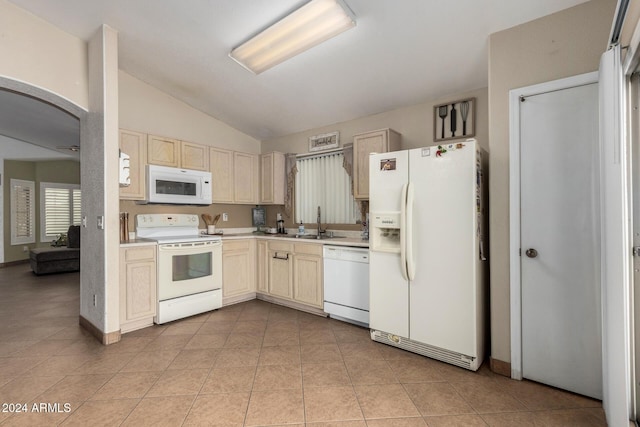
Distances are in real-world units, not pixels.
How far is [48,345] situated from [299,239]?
8.55 ft

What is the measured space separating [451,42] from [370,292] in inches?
89.2

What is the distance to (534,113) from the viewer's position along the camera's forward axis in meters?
2.12

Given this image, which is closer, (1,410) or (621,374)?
(621,374)

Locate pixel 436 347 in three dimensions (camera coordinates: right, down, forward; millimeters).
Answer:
(956, 1099, 2416)

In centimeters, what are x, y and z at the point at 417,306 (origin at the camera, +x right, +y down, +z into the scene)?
(83, 79, 250)

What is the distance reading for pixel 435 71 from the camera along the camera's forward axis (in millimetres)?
2781

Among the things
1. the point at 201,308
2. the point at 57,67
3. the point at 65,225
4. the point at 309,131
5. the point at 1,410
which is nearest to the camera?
the point at 1,410

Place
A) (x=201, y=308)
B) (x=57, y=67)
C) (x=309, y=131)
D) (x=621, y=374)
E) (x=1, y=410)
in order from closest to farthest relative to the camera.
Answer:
(x=621, y=374)
(x=1, y=410)
(x=57, y=67)
(x=201, y=308)
(x=309, y=131)

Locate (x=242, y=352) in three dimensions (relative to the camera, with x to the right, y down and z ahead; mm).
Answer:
(-681, 1221, 2586)

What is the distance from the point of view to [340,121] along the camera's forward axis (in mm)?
4004

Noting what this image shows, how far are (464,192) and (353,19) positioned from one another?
156 centimetres

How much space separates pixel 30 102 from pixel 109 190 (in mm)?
2985

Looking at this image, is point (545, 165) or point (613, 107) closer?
point (613, 107)

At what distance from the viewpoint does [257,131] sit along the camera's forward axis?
471cm

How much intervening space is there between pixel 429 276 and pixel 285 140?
3170 millimetres

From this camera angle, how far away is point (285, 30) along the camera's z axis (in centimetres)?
244

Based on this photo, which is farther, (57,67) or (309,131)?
(309,131)

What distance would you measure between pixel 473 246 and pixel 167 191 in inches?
132

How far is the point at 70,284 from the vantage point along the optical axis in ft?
17.0

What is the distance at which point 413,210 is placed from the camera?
2496 mm

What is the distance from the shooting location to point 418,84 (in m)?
3.01

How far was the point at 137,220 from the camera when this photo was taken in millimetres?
3664
